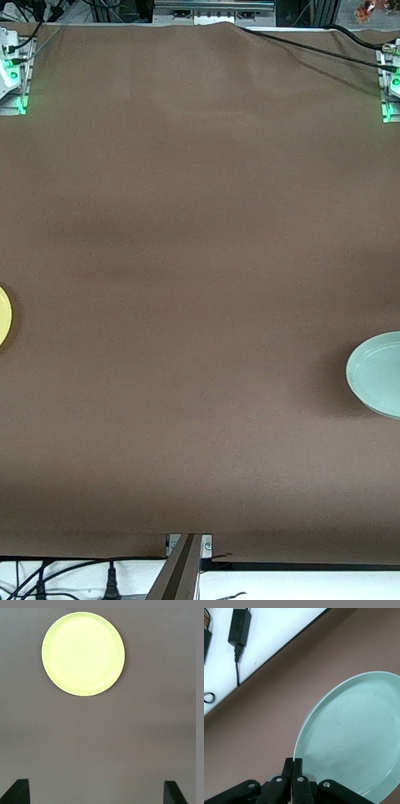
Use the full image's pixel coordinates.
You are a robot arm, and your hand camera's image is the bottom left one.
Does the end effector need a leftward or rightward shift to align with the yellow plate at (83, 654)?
Left
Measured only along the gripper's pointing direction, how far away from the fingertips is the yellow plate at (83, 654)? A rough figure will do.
~38 cm
